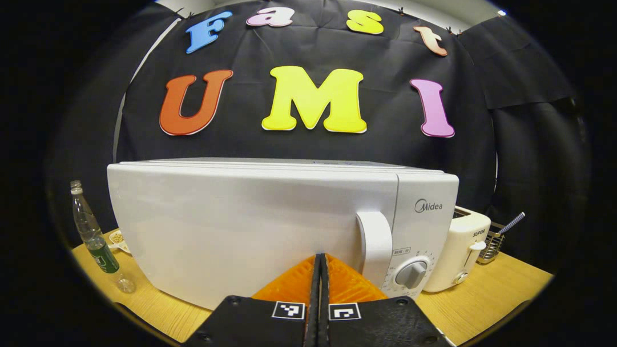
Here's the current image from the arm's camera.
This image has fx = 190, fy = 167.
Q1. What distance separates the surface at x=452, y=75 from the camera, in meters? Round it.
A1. I'd say 0.52 m.

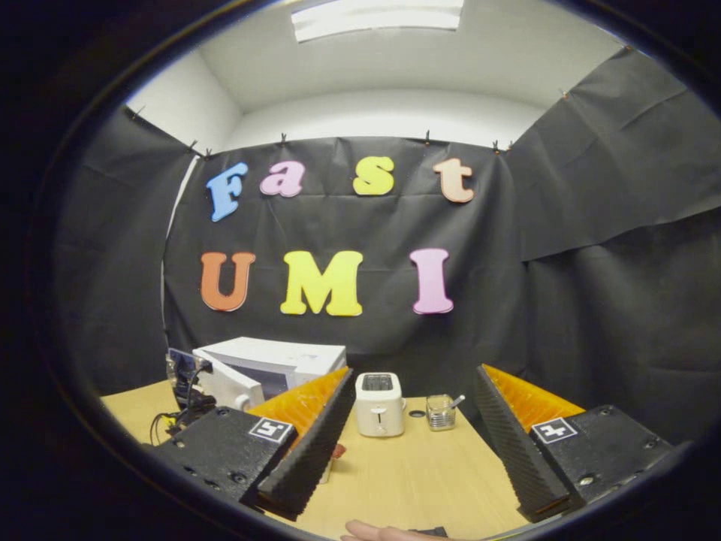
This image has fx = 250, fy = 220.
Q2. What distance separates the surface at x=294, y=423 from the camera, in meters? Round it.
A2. I'd say 0.08 m.

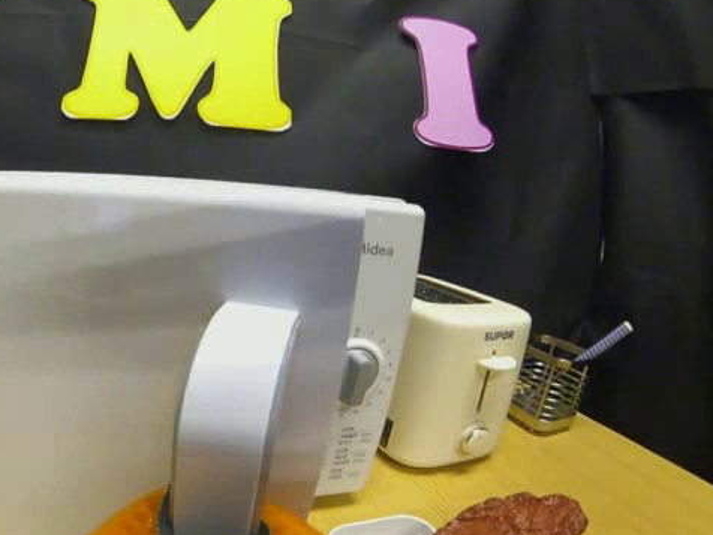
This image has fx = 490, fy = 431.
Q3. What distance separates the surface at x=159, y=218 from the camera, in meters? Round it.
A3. I'd say 0.11 m.

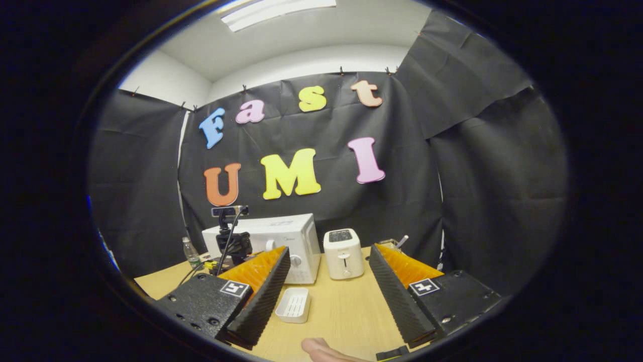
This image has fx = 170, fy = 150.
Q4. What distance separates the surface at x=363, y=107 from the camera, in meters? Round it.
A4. I'd say 0.94 m.

